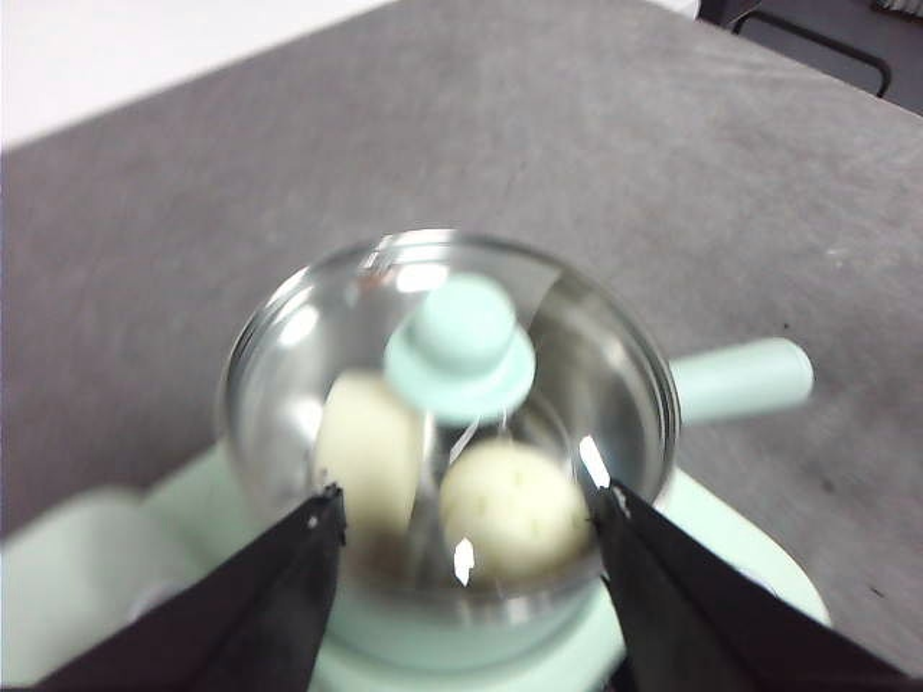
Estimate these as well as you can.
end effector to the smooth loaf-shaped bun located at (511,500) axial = 83 millimetres
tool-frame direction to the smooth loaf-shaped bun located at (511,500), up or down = down
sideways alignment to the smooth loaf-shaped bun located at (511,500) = 14 millimetres right
